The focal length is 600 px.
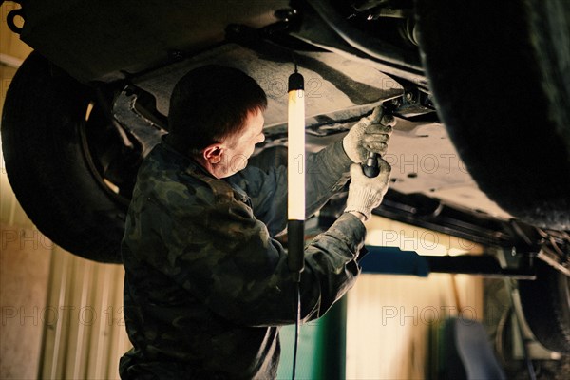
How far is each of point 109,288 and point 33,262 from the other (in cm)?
45

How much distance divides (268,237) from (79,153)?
847mm

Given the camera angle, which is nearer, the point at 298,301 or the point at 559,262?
the point at 298,301

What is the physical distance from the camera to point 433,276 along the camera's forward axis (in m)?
5.86

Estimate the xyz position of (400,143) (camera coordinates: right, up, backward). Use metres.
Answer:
(0.42, 0.17, -2.21)

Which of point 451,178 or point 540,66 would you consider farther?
point 451,178

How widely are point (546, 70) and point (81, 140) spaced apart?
59.9 inches

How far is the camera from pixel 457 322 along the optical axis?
5574 millimetres

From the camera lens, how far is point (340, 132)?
6.98 feet

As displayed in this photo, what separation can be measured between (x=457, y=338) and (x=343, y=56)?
447 centimetres

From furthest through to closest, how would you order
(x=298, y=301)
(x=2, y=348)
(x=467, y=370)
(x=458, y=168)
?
(x=467, y=370) → (x=2, y=348) → (x=458, y=168) → (x=298, y=301)

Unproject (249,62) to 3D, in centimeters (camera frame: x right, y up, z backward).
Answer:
(-10, 36, -169)

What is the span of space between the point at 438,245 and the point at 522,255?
2360 millimetres

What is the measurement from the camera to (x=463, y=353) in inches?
212

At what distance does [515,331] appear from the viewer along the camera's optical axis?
5.97m

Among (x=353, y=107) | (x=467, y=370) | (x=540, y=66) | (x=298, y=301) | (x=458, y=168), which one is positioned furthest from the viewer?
(x=467, y=370)

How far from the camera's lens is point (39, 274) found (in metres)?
3.28

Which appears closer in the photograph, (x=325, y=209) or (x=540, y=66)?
(x=540, y=66)

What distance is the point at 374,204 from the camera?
1.81 metres

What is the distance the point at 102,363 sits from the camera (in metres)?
3.39

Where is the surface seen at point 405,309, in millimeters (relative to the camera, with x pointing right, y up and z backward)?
(1119, -1111, -5586)

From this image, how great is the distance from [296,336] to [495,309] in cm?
525

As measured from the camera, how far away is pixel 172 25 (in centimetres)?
156
